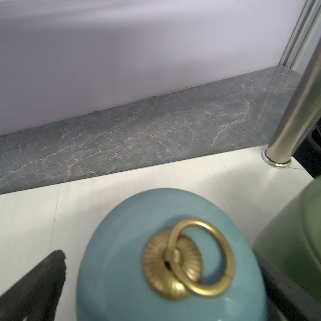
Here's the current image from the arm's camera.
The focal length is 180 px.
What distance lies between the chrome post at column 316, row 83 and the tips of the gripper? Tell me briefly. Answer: 18.3 cm.
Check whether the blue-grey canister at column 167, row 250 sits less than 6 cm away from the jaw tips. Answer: Yes
